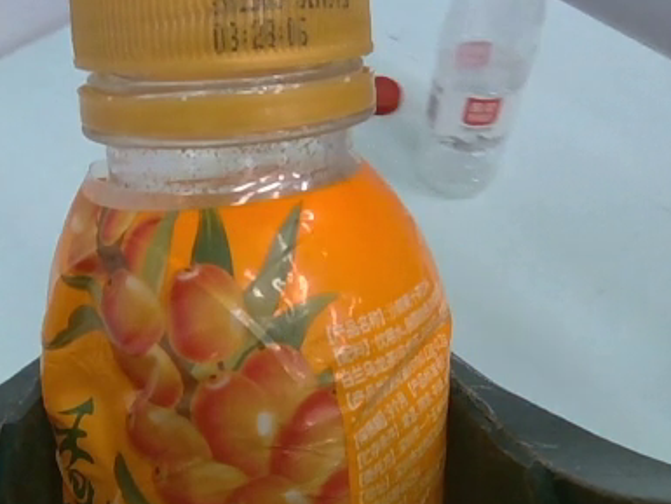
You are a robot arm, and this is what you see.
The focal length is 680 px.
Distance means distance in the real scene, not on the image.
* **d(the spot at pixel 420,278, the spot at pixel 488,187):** 49.2 cm.
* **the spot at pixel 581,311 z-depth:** 51.1 cm.
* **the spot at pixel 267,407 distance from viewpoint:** 8.2 cm.
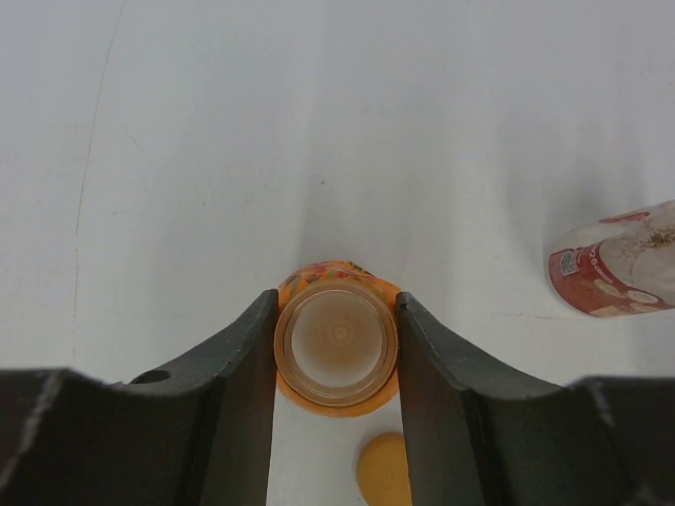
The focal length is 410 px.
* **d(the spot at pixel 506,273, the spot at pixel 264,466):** 19.0 cm.
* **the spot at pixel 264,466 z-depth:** 11.2 cm.
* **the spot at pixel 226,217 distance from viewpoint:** 26.0 cm.
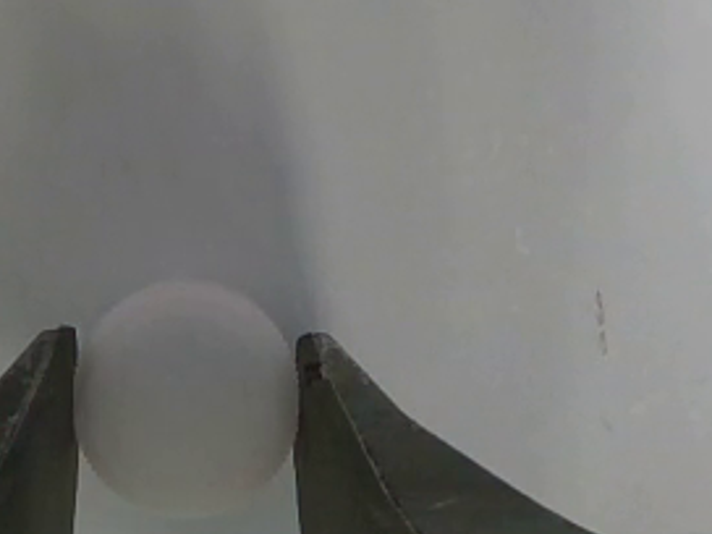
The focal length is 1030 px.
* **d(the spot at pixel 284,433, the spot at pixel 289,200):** 3.3 cm.
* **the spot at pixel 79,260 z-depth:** 14.7 cm.
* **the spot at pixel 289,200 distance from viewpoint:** 14.8 cm.
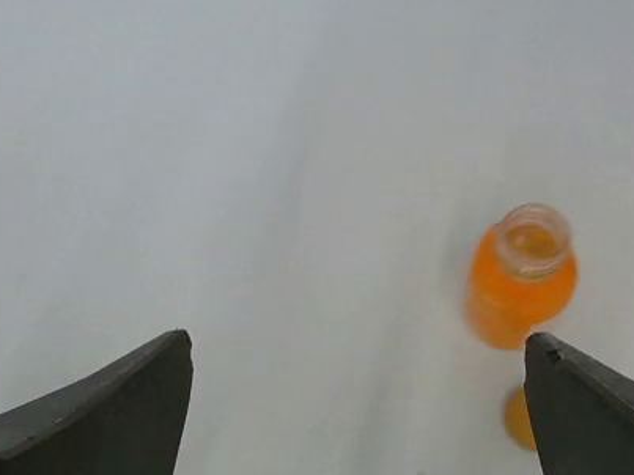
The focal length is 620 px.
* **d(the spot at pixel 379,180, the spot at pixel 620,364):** 21.8 cm.
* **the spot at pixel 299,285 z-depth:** 45.0 cm.
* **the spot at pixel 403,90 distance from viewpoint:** 51.6 cm.
